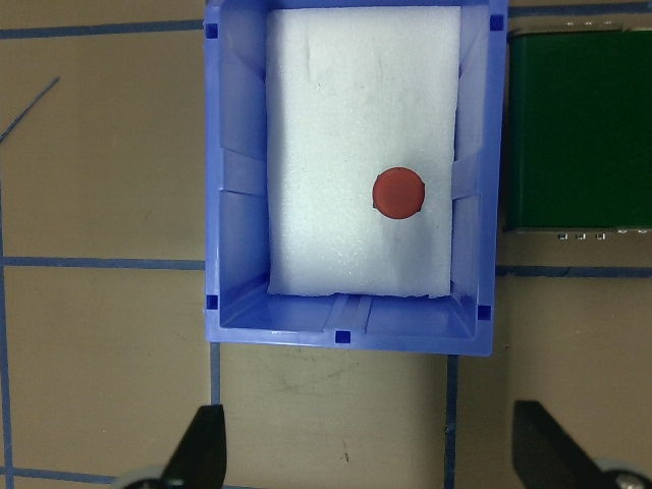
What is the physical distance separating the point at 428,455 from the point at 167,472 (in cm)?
41.1

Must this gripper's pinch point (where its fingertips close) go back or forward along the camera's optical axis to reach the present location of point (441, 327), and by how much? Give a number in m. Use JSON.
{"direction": "forward", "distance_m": 0.186}

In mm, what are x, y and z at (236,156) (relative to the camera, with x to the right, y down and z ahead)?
(-70, -68, 359)

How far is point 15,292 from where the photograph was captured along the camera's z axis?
0.51 m

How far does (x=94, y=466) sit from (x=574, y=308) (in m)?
0.52

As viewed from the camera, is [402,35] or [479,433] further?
[479,433]

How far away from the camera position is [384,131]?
0.42 meters

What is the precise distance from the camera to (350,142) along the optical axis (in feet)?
1.39

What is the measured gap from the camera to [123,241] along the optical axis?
489 mm

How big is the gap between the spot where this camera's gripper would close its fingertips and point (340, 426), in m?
0.34

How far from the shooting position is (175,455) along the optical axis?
0.12 m

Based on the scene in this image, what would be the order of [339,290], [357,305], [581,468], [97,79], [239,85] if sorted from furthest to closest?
1. [97,79]
2. [339,290]
3. [357,305]
4. [239,85]
5. [581,468]

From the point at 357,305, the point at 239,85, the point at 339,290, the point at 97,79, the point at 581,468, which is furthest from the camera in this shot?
the point at 97,79

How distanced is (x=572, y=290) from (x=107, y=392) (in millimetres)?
481

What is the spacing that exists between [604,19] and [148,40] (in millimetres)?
431

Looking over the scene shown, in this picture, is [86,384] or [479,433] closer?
[479,433]

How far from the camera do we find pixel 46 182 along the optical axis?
494mm

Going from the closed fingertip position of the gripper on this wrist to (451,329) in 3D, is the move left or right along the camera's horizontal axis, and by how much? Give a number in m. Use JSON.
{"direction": "right", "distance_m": 0.077}

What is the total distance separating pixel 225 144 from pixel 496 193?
0.628ft

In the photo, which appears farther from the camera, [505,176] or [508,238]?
[508,238]

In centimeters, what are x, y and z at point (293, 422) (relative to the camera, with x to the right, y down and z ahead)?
(-3.6, 17.9, 48.1)

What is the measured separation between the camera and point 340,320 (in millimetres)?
352

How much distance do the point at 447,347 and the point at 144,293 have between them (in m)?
0.32

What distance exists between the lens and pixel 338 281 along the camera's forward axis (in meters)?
0.43

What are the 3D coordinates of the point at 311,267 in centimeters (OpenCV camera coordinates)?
(-1.6, 1.9, 43.5)

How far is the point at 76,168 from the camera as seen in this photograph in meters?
0.49

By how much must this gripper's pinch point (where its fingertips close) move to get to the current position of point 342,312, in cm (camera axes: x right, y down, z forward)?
(-0.1, -0.5, 21.7)
